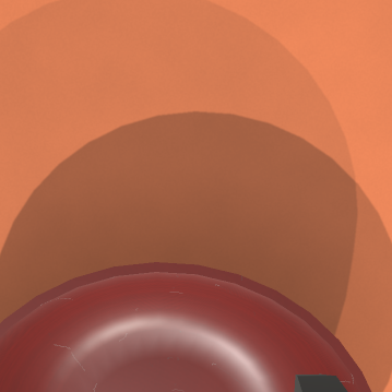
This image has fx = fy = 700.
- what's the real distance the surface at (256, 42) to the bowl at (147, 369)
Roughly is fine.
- 0.12 meters
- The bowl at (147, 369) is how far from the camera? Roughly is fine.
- 0.25 meters
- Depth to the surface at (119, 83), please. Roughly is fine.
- 0.23 meters
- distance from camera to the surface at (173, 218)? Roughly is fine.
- 0.24 meters
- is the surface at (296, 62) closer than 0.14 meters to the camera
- No
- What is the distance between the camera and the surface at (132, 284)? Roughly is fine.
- 0.22 meters
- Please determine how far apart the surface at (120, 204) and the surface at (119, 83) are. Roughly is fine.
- 0.04 meters
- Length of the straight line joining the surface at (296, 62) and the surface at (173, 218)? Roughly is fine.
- 0.07 meters
